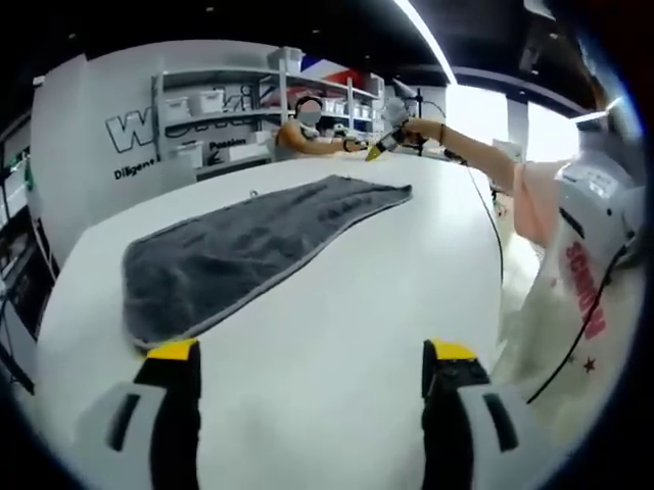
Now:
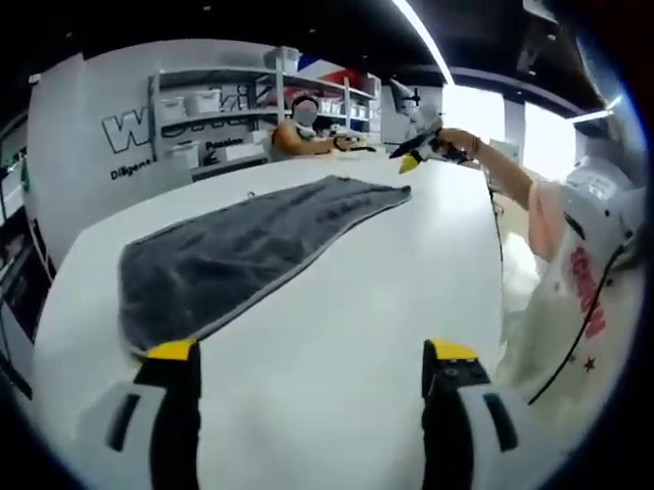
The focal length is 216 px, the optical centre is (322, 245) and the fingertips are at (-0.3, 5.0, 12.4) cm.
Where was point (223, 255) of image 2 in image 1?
[225, 252]
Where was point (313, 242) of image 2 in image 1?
[313, 240]
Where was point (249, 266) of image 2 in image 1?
[251, 263]
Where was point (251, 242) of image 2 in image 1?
[253, 240]
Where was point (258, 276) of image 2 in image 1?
[258, 272]
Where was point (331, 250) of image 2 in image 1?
[331, 248]
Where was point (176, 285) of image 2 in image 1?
[178, 281]
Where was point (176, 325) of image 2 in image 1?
[178, 319]
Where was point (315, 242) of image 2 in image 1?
[315, 240]
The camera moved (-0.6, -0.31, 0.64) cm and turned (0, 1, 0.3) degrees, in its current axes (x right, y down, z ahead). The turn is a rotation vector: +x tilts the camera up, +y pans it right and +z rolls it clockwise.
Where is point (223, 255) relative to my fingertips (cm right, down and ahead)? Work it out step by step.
Same point in image 1: (225, 252)
Lens distortion: small
With the camera's turn undone = (225, 252) rotated by (0, -1, -0.3) degrees = (220, 253)
Disparity in x = 220 − 223 = -3 px, too small to triangulate
Estimated depth ≈ 29.0 cm
Right of the camera ≈ -14.4 cm
Down from the camera ≈ 1.5 cm
Offset = (right, down, depth) − fingertips = (-14.4, 1.5, 29.0) − (-0.3, 5.0, 12.4) = (-14.1, -3.5, 16.6) cm
Between the fingers? no
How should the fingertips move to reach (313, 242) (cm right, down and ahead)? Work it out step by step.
Same point in image 1: (313, 240)
Lens distortion: small
With the camera's turn undone = (313, 240) rotated by (0, -1, -0.3) degrees = (309, 240)
Disparity in x = 309 − 313 = -4 px, too small to triangulate
Estimated depth ≈ 33.0 cm
Right of the camera = (x − centre x) × depth / focal length = (313 − 322) × 33.0 / 216 = -1.4 cm
Down from the camera = (y − centre y) × depth / focal length = (242 − 245) × 33.0 / 216 = -0.5 cm
Offset = (right, down, depth) − fingertips = (-1.4, -0.5, 33.0) − (-0.3, 5.0, 12.4) = (-1.1, -5.5, 20.6) cm
Between the fingers? no
